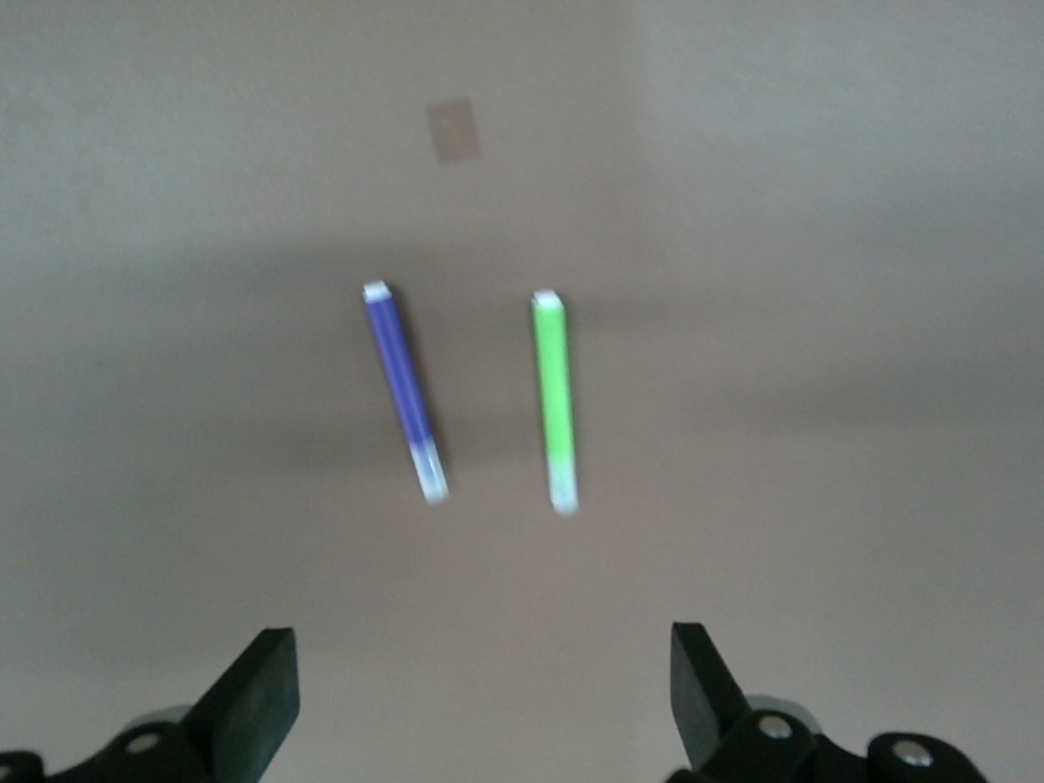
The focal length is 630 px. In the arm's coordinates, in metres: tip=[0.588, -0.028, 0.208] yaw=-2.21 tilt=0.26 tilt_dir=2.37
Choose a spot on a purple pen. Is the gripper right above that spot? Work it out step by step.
Purple pen: at (403, 392)
Where the gripper would land: (521, 376)
Error right in the picture: about -0.068 m
Error up in the picture: about -0.007 m
Picture right, in the arm's axes = (cos(yaw), sin(yaw)) = (cos(-2.21), sin(-2.21)) = (-0.597, -0.803)
Picture up, in the arm's axes = (-sin(yaw), cos(yaw)) = (0.803, -0.597)
Move = error right * picture right + error up * picture up = -0.068 * (-0.597, -0.803) + (-0.007) * (0.803, -0.597) = (0.035, 0.059) m
Goal = tip + move = (0.588, -0.028) + (0.035, 0.059) = (0.623, 0.031) m
Distance to move = sqrt(0.035^2 + 0.059^2) = 0.069 m
Lined up (within 0.02 m)? 0.069 >= 0.02, so no
